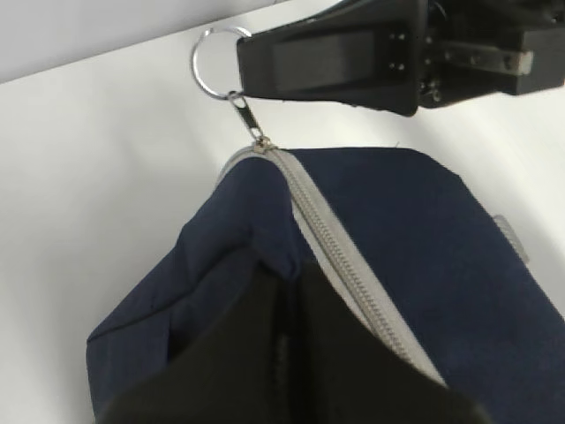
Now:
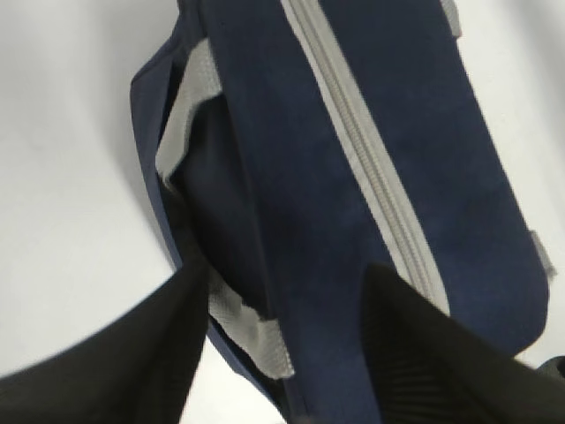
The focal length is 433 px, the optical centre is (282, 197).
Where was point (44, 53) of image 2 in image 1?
out of view
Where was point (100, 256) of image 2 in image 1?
out of view
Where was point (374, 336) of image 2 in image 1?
on the gripper
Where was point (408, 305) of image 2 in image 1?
on the gripper
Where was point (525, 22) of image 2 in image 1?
[476, 167]
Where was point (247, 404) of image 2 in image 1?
out of view
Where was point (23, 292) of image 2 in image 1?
out of view
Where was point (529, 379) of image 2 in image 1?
on the gripper
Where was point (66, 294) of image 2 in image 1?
out of view
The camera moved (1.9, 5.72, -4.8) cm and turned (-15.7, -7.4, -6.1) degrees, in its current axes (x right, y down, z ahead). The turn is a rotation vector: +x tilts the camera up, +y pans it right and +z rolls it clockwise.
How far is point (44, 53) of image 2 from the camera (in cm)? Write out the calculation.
Match in image 1: out of view, so can't triangulate
Depth ~ 33.1 cm
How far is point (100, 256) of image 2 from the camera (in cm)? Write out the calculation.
Match in image 1: out of view, so can't triangulate
Depth ~ 33.4 cm
